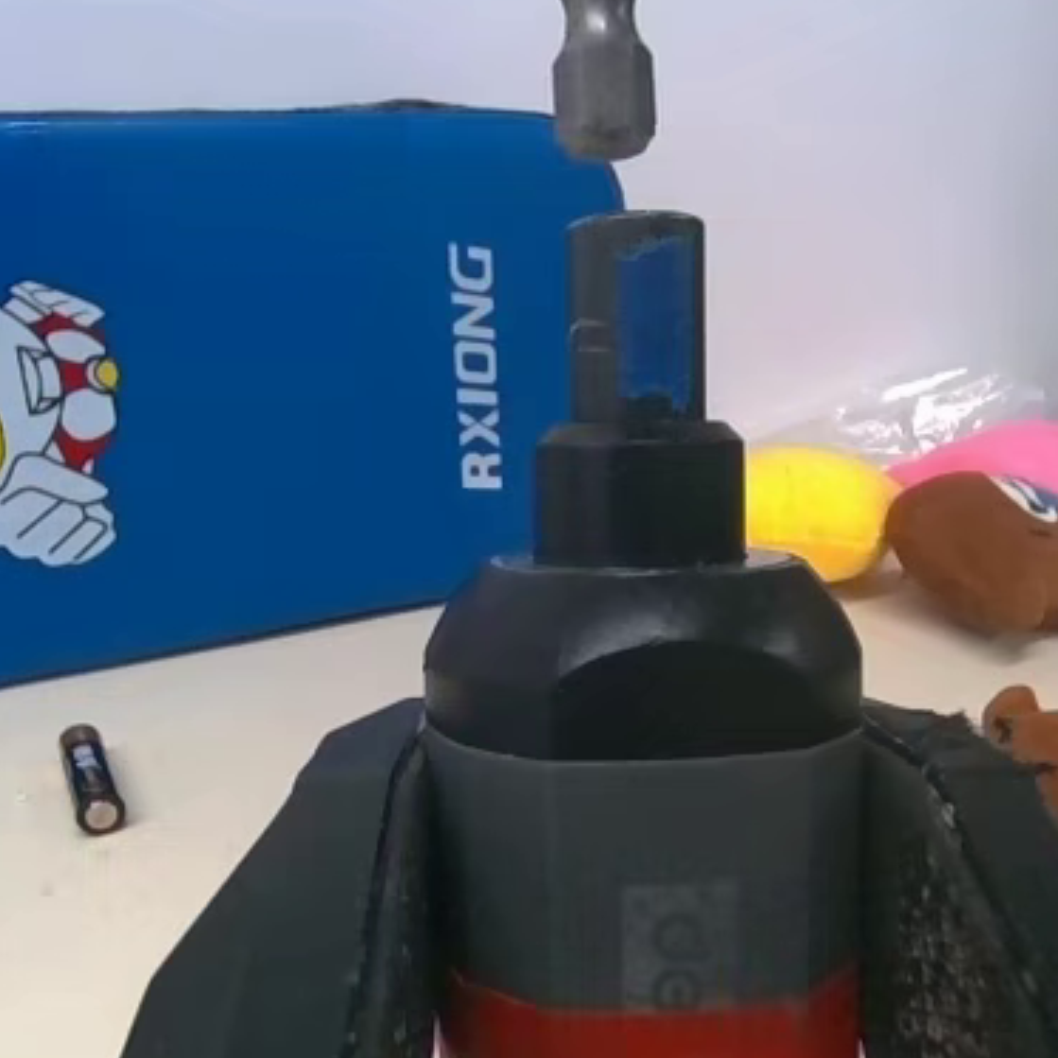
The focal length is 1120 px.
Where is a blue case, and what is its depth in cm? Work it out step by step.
Position in the image: (55, 398)
Opposite edges: (117, 115), (130, 662)
Apparent size = sqrt((130 - 117)^2 + (662 - 115)^2) = 547 px
True size ≈ 19.3 cm
Distance from the camera = focal length * true size / apparent size = 1120 * 19.3 / 547 = 39.5 cm
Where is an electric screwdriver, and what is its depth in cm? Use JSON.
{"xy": [639, 877], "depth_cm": 7.8}
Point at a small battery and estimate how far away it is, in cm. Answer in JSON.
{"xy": [89, 781], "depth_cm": 33.1}
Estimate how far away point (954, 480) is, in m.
0.46
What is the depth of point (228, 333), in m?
0.40
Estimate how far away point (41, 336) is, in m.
0.38
